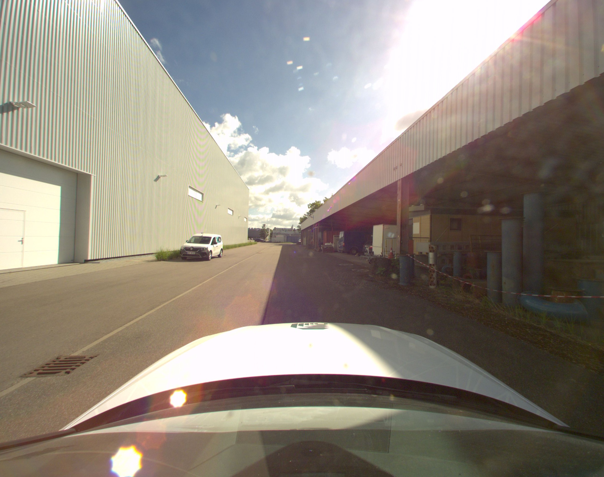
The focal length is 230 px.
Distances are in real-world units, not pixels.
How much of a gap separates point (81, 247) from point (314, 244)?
88.7ft

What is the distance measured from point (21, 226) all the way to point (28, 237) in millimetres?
534

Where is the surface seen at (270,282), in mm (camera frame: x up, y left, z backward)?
(-1573, 1273, -8019)

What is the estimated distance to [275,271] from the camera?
10.7m

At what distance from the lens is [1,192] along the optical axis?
8.28 meters

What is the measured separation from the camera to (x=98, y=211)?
11857 millimetres

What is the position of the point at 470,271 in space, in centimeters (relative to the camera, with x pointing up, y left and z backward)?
(-101, -488, -672)

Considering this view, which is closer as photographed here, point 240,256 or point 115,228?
point 115,228

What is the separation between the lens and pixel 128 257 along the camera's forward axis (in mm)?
14349

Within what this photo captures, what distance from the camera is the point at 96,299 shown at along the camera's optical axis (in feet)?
18.3

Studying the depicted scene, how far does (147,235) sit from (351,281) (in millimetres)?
15367

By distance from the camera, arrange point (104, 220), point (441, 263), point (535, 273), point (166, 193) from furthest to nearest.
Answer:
point (166, 193)
point (104, 220)
point (441, 263)
point (535, 273)

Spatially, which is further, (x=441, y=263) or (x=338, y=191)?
(x=338, y=191)

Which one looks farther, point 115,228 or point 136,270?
point 115,228

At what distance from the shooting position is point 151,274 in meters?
9.26

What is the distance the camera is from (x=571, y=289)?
4288 mm

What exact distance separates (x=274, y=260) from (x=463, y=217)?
11.2 metres

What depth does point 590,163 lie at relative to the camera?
9.65 metres

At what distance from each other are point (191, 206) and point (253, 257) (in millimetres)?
9546

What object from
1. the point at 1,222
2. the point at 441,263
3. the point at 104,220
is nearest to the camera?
the point at 441,263

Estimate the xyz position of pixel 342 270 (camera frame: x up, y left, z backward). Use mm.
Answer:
(-1573, -1737, -10854)

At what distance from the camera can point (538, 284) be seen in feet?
17.7

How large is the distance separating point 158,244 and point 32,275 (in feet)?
32.6
